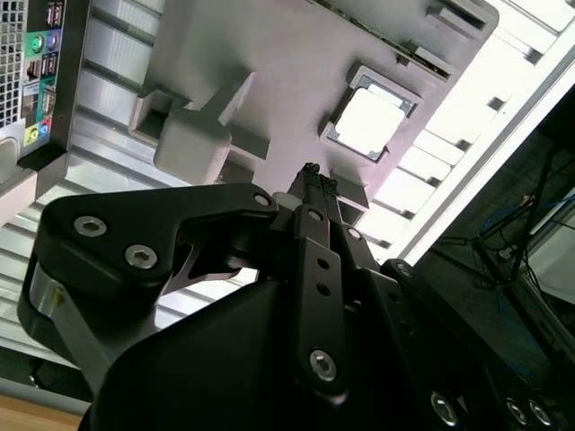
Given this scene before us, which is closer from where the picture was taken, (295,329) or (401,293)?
(295,329)

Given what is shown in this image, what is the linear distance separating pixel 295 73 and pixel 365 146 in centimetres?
7.9

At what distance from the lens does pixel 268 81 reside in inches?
10.91

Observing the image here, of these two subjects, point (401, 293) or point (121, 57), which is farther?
point (121, 57)

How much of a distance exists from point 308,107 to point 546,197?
4.164 ft

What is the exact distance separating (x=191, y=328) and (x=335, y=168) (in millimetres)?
263

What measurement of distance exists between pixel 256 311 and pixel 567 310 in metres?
1.791

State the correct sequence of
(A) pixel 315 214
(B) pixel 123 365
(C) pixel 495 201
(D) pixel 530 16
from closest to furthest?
(B) pixel 123 365
(A) pixel 315 214
(D) pixel 530 16
(C) pixel 495 201

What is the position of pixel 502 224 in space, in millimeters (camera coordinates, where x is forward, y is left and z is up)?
(1195, -732, -38)

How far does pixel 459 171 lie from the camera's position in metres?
0.317

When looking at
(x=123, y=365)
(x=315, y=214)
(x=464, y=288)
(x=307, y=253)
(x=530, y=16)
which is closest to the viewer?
(x=123, y=365)

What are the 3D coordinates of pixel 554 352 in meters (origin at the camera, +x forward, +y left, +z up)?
(0.877, -0.669, -0.346)

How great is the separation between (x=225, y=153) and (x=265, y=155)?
11.4 cm

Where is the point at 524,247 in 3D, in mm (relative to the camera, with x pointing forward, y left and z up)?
(1054, -711, -100)

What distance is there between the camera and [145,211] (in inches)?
3.37

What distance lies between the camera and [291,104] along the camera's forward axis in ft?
0.939

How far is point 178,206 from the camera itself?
3.65 inches

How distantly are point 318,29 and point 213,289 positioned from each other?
28.4 centimetres

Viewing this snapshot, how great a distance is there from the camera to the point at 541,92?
27.9 centimetres

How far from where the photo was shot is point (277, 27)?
0.844 feet

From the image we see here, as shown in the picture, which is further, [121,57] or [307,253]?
[121,57]

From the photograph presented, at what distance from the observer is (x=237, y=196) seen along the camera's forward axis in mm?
109

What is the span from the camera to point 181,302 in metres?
0.416
